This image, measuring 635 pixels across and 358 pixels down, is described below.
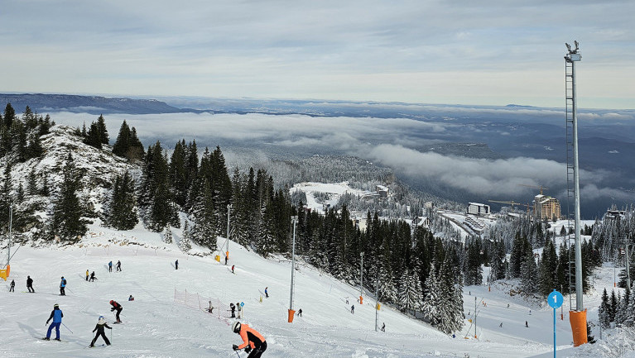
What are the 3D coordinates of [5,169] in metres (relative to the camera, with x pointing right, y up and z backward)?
(-51.41, 1.50, -73.19)

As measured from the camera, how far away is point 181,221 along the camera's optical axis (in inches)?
2963

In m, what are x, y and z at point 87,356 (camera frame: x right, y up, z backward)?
(-8.89, -6.88, -17.17)

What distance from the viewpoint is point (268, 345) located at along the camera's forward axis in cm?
1886

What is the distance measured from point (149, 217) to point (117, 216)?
220 inches

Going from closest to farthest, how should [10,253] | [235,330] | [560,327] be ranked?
[235,330]
[10,253]
[560,327]

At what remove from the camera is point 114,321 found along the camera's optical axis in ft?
82.2

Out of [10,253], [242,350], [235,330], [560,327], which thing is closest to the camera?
[235,330]

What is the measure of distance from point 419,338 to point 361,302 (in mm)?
33788

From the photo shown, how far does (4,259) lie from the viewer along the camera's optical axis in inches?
2016

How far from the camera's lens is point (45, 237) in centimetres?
5734

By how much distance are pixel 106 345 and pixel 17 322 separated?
849 centimetres

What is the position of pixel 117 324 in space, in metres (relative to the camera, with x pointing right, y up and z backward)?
(-10.89, -7.92, -24.14)

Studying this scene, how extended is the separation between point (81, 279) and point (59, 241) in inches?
725

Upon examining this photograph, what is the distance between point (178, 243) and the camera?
66312mm

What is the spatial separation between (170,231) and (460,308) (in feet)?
169

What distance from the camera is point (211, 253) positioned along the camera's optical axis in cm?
6700

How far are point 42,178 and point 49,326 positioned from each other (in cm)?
5716

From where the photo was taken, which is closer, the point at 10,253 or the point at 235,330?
the point at 235,330

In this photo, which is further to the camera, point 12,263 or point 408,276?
point 408,276

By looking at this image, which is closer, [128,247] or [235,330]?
[235,330]

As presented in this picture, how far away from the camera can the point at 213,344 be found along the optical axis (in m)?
19.4

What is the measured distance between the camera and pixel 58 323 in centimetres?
1978
